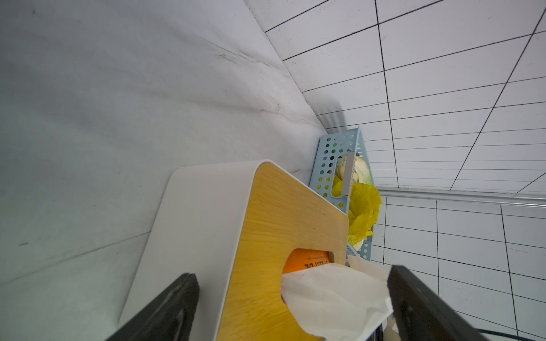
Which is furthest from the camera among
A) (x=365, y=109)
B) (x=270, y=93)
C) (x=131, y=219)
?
(x=365, y=109)

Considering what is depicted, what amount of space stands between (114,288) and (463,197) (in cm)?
90.6

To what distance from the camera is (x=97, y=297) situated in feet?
0.40

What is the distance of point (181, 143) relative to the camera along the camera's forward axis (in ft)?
0.55

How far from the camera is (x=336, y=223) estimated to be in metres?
0.22

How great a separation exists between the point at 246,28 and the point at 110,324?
0.947 feet

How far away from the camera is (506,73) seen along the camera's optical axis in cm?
27.6

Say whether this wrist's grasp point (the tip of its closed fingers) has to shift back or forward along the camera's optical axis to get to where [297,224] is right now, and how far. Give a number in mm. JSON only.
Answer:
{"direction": "forward", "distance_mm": 51}

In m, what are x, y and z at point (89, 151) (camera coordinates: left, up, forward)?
(0.120, 0.012, 0.118)

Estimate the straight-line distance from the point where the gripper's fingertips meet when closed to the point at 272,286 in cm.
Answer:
3.1

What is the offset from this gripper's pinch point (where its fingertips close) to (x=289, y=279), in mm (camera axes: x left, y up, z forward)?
(-5, -23, 44)

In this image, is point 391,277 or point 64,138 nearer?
point 391,277

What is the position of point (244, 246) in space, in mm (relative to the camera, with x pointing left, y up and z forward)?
(20, -37, 100)

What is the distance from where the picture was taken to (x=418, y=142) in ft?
1.55

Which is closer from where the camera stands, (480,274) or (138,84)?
(138,84)

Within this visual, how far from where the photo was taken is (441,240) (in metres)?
0.67

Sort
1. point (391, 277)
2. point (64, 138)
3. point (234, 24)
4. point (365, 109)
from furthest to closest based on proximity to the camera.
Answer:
point (365, 109) → point (234, 24) → point (64, 138) → point (391, 277)

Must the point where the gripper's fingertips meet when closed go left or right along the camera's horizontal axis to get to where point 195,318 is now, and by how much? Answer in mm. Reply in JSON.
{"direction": "left", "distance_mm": 43}

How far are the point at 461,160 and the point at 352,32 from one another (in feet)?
1.55

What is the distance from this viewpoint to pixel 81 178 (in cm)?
11.5

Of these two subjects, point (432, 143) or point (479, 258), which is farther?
point (479, 258)

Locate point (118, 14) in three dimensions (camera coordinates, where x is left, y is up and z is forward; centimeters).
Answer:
(11.1, 9.9, 13.0)

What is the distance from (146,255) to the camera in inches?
5.51

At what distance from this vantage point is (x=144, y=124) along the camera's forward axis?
5.63 inches

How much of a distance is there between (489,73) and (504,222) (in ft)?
1.94

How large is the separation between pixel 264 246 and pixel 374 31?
0.29m
